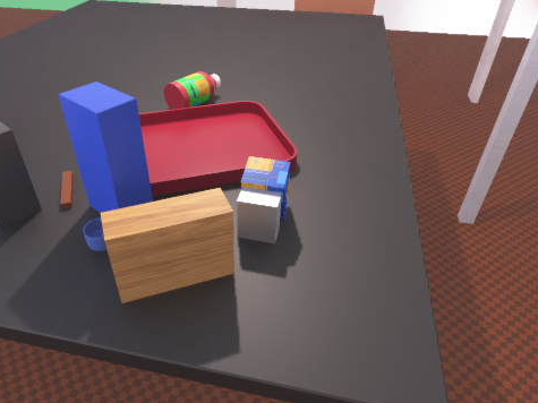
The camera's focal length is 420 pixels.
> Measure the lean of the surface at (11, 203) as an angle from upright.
0°.
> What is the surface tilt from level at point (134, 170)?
90°.
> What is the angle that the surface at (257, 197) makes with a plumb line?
89°.
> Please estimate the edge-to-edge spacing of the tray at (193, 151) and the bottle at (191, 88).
1.0 cm.
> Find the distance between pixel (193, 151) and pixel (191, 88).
17.6 cm.
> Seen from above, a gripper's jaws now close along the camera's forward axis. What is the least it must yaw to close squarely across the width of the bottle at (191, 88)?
53°.
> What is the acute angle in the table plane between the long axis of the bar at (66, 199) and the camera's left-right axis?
70°.
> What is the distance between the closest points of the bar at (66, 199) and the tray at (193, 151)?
8.4 cm.
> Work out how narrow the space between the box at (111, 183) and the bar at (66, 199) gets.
2.6 cm.
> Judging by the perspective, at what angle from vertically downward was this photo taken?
53°.
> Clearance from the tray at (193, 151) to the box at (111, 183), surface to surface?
0.7 cm.
